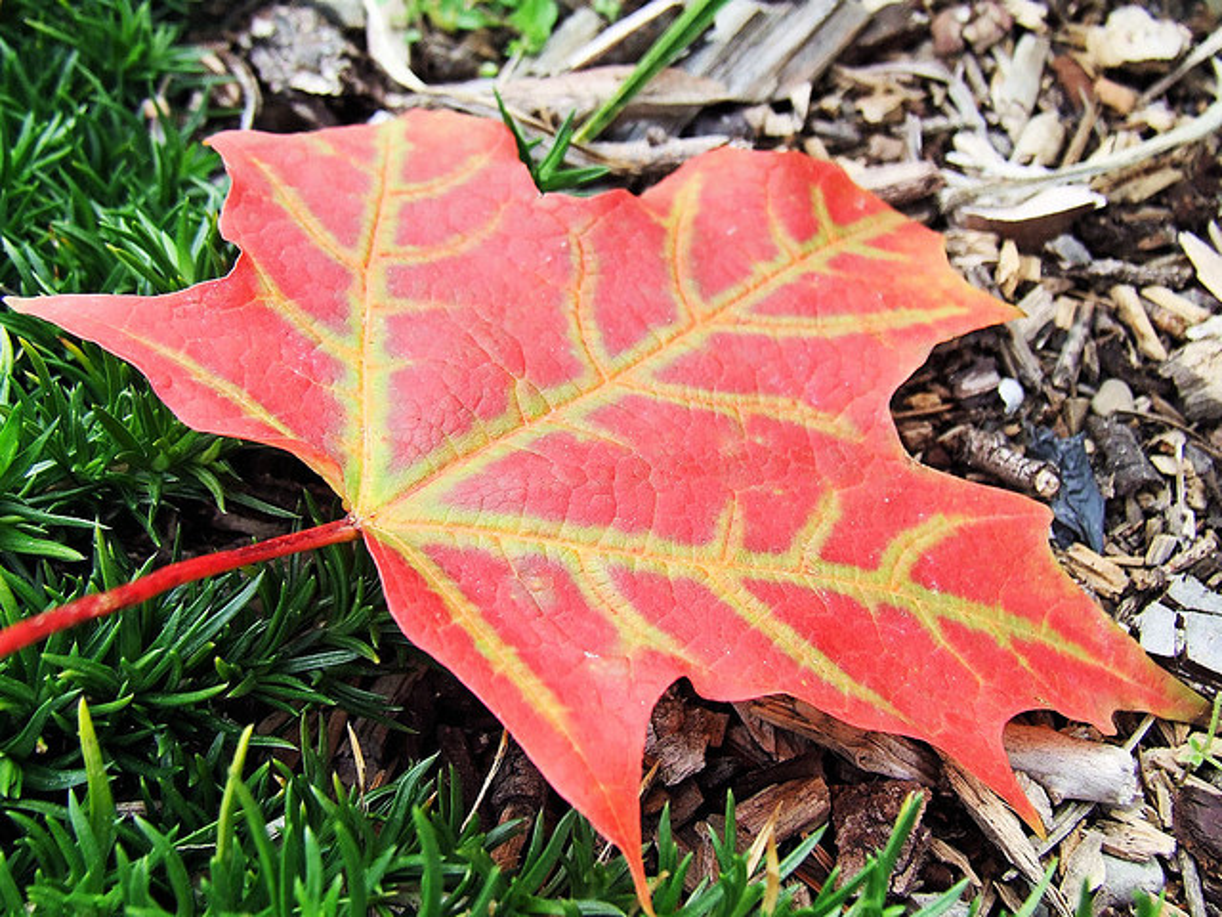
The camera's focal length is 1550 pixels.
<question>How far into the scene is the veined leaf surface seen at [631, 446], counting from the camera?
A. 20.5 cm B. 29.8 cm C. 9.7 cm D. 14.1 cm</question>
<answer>D</answer>
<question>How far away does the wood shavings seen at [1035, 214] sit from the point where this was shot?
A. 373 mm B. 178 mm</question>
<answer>B</answer>
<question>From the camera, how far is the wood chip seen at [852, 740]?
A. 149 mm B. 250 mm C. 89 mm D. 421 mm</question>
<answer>A</answer>
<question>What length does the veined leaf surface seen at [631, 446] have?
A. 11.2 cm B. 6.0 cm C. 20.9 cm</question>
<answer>A</answer>
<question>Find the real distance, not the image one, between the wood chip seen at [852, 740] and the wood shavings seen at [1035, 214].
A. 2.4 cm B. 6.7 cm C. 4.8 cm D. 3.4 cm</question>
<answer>B</answer>
